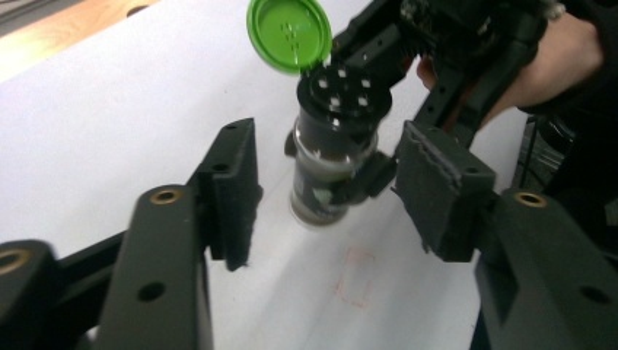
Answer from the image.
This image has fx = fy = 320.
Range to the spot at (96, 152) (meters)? 0.29
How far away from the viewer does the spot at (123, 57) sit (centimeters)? 36
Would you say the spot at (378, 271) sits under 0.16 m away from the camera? no
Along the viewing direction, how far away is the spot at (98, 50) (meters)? 0.36
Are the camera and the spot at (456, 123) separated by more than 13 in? no
